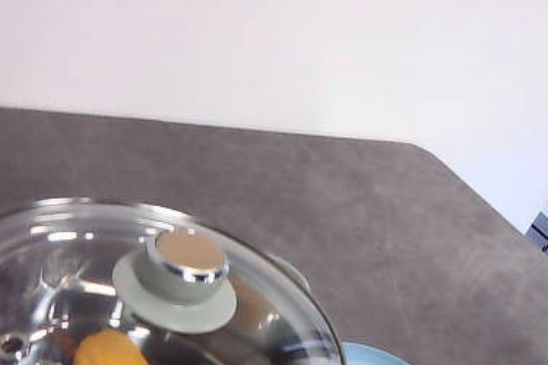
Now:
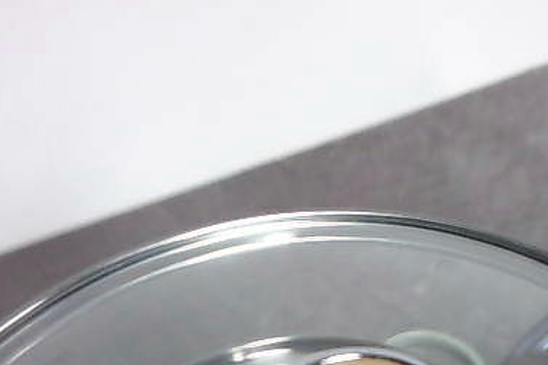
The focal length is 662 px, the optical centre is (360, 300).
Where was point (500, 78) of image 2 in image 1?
[365, 136]
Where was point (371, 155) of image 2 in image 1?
[247, 150]
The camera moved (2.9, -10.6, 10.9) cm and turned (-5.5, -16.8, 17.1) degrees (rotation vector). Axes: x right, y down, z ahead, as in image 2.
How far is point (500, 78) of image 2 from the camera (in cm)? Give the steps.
Same point in image 1: (365, 136)
Lens distortion: small
Without the rotation = (365, 136) rotated by (5.5, 16.8, -17.1) degrees = (502, 36)
Parallax in y = 36 - 78 = -42 px
Pixels from centre = 36 - 300 = -264 px
Depth = (focal length * move down - pixels from centre * move ahead) / parallax = (662 * (-10.6) - (-264) * 10.9) / (-42) = (-7017.2 - (-2877.6)) / (-42) = -4139.6 / (-42) = 98.6 cm
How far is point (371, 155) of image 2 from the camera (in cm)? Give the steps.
Same point in image 1: (247, 150)
Lens distortion: small
Without the rotation = (247, 150) rotated by (5.5, 16.8, -17.1) degrees = (390, 97)
Parallax in y = 97 - 155 = -58 px
Pixels from centre = 97 - 300 = -203 px
Depth = (focal length * move down - pixels from centre * move ahead) / parallax = (662 * (-10.6) - (-203) * 10.9) / (-58) = (-7017.2 - (-2212.7)) / (-58) = -4804.5 / (-58) = 82.8 cm
